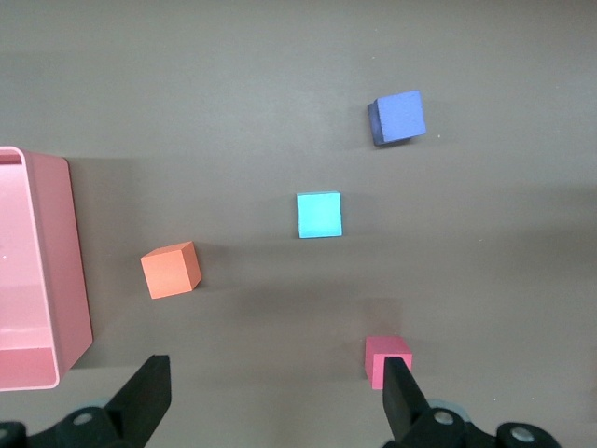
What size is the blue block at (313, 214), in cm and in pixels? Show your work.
Actual size ≈ 5.9 cm
Edge pixels: (297, 216), (340, 213)
Size in the image = √((340 - 297)² + (216 - 213)²) = 43 px
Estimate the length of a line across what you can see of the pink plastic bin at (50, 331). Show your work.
Actual size ≈ 31.4 cm
Edge pixels: (46, 155), (46, 387)
Size in the image = 387 - 155 = 232 px
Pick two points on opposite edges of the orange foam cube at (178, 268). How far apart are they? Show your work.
Actual size ≈ 7.7 cm
Edge pixels: (145, 277), (198, 263)
Size in the image = √((198 - 145)² + (277 - 263)²) = 55 px
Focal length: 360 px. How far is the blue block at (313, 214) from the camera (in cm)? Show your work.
Distance from the camera = focal length × actual size / size in the image = 360 × 5.9 / 43 = 49.4 cm
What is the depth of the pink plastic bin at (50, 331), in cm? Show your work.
Distance from the camera = focal length × actual size / size in the image = 360 × 31.4 / 232 = 48.7 cm
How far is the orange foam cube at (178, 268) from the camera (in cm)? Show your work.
Distance from the camera = focal length × actual size / size in the image = 360 × 7.7 / 55 = 50.4 cm
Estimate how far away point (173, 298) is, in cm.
57.6
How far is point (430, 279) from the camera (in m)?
0.58
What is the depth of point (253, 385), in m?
0.61
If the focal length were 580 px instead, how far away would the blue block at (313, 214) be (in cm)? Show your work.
Distance from the camera = focal length × actual size / size in the image = 580 × 5.9 / 43 = 79.6 cm
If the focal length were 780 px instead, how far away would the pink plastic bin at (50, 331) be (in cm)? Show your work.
Distance from the camera = focal length × actual size / size in the image = 780 × 31.4 / 232 = 105.6 cm
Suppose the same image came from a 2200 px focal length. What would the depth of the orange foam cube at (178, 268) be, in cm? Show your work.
Distance from the camera = focal length × actual size / size in the image = 2200 × 7.7 / 55 = 308.0 cm
